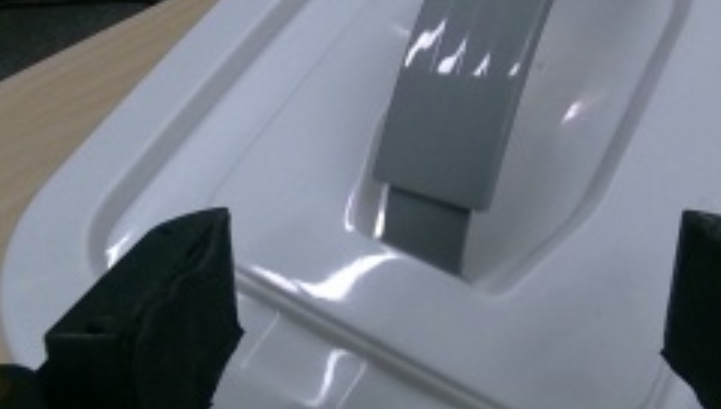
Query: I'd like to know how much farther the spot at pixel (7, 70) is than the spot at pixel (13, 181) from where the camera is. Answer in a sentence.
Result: The range offset of the spot at pixel (7, 70) beyond the spot at pixel (13, 181) is 97.9 centimeters.
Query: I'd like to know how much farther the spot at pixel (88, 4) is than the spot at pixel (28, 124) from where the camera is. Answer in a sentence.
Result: The range offset of the spot at pixel (88, 4) beyond the spot at pixel (28, 124) is 104.8 centimeters.
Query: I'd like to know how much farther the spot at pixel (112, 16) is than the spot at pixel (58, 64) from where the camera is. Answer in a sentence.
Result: The range offset of the spot at pixel (112, 16) beyond the spot at pixel (58, 64) is 99.9 centimeters.
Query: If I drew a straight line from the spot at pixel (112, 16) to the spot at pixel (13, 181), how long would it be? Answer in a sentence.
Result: Measured in 3D, the distance from the spot at pixel (112, 16) to the spot at pixel (13, 181) is 115.7 centimeters.
